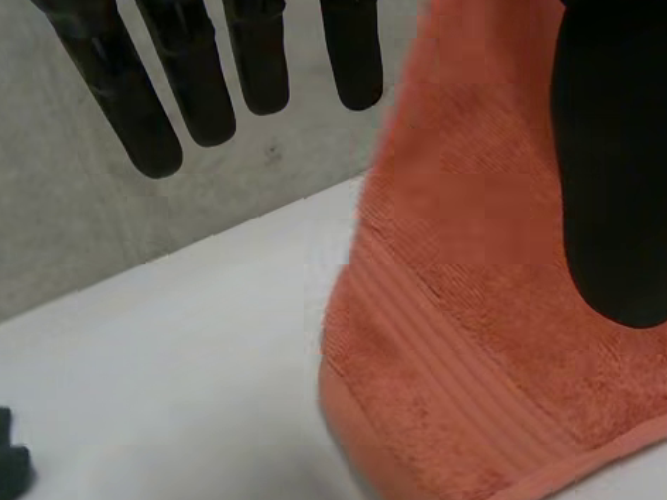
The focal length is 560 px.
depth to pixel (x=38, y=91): 0.592 m
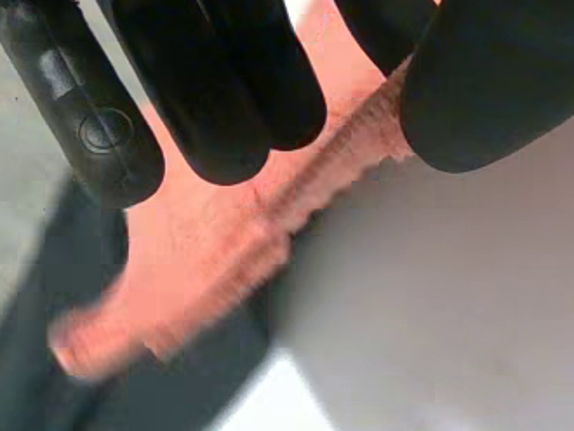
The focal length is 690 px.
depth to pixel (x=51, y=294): 0.445 m
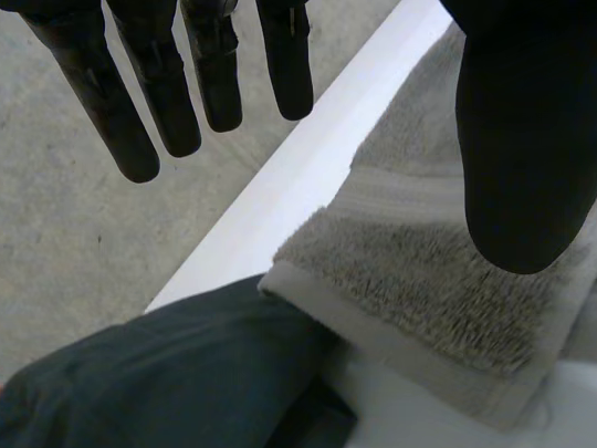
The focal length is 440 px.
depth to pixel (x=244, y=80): 0.600 m
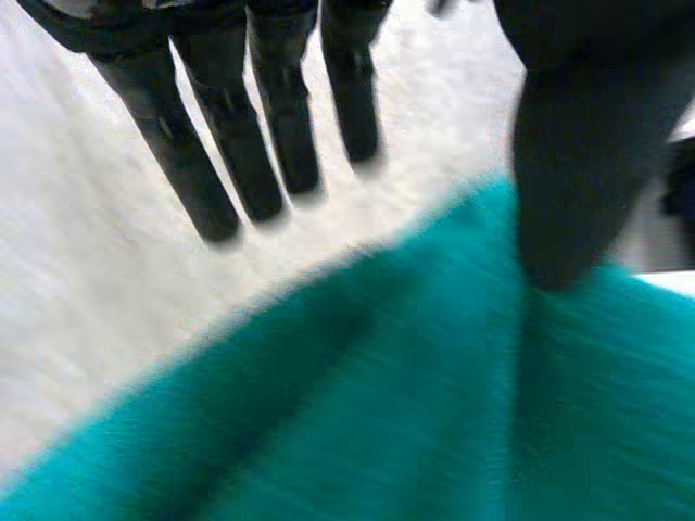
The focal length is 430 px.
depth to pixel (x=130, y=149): 0.534 m
